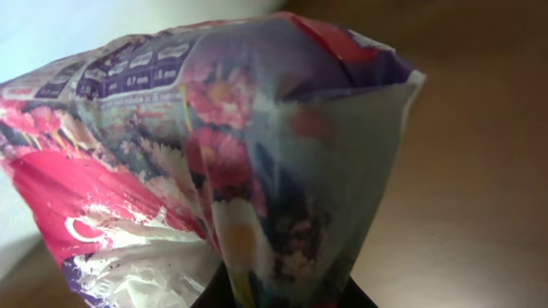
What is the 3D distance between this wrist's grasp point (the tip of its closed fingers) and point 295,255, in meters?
0.037

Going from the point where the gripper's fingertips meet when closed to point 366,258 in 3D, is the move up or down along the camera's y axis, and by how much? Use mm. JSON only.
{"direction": "down", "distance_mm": 59}

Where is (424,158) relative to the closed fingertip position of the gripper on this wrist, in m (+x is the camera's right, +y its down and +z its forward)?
(0.123, -0.030, 0.128)

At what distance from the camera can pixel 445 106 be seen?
0.215 metres

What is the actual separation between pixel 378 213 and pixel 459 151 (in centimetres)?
8.0

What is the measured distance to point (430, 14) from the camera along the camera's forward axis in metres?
0.218

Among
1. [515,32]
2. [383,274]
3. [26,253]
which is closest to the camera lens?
[515,32]

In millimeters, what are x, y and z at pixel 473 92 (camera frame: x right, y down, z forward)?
(151, -45, 206)

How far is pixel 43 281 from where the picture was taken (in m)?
0.550

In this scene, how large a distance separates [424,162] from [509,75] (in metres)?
0.082

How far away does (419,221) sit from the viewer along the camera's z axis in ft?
0.739

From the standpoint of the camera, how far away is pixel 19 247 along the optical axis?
0.554m

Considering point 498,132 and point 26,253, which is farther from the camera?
point 26,253

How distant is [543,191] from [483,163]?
0.038 metres

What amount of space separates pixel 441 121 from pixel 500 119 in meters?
0.037

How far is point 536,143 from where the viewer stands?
0.623 ft

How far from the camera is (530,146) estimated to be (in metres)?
0.191

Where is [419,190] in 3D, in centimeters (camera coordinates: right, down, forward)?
(12.1, 3.0, 22.5)

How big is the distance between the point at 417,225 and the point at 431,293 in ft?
0.183

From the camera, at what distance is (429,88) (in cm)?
22.0

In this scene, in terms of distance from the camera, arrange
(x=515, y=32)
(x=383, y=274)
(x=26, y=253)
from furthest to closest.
(x=26, y=253)
(x=383, y=274)
(x=515, y=32)

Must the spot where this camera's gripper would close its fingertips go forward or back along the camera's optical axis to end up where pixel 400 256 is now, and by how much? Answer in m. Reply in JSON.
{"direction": "forward", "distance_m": 0.138}

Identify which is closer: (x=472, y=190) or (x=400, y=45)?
(x=472, y=190)

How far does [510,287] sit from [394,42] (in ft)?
0.670

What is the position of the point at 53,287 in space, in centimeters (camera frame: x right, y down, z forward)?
(-42.0, 26.1, 53.1)

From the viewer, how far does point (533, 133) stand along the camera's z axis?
191 millimetres
